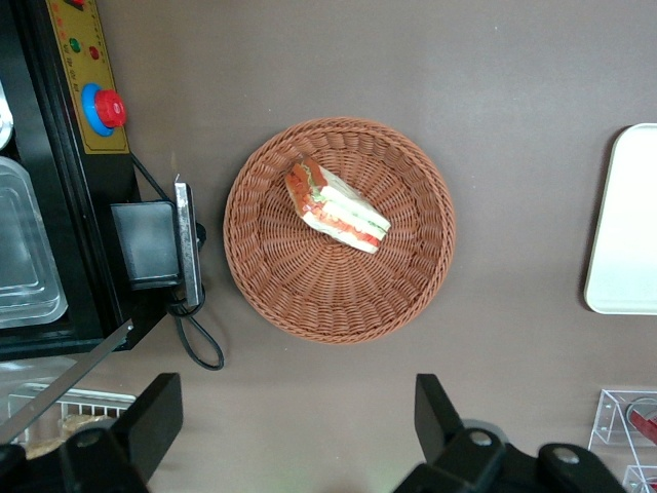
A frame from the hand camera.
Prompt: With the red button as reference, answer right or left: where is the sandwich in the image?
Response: right

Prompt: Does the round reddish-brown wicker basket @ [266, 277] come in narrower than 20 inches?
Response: Yep

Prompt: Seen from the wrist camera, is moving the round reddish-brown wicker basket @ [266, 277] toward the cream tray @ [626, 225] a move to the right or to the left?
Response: right

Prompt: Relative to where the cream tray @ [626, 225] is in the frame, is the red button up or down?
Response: up

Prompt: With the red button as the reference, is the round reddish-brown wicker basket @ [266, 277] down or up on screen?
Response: down

